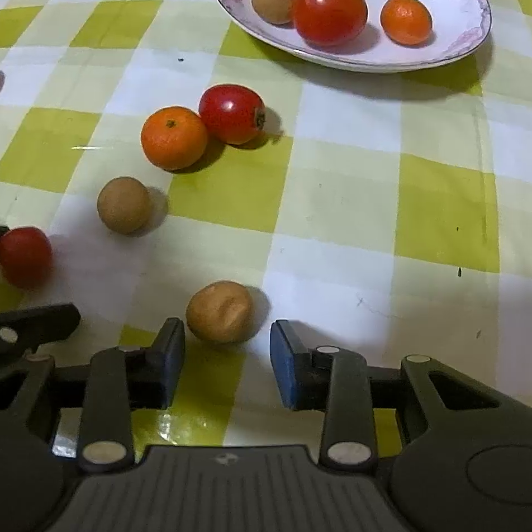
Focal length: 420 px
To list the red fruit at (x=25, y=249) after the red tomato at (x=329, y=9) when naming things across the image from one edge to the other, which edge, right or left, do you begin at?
right

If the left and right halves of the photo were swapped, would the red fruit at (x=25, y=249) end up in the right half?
yes

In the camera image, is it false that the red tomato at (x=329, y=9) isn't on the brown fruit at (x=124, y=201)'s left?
no

